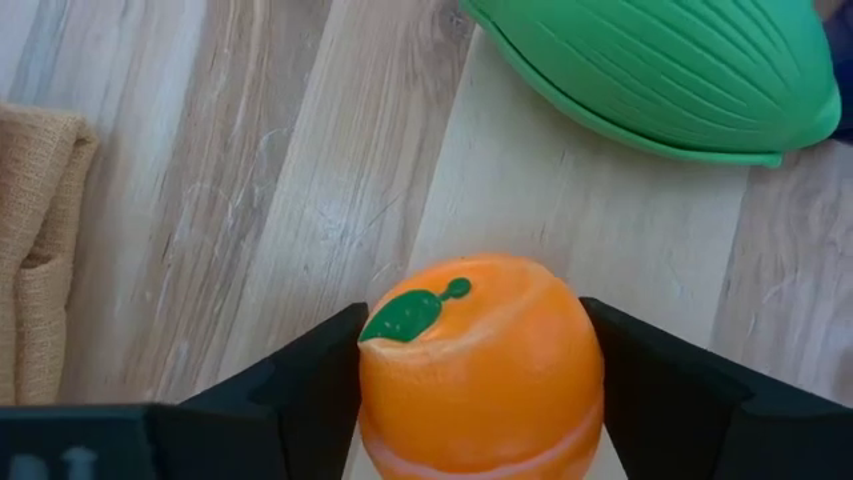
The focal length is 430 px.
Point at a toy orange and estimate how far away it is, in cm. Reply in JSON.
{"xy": [484, 367], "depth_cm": 7.5}
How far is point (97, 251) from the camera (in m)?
0.125
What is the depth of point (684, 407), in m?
0.067
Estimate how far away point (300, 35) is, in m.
0.129
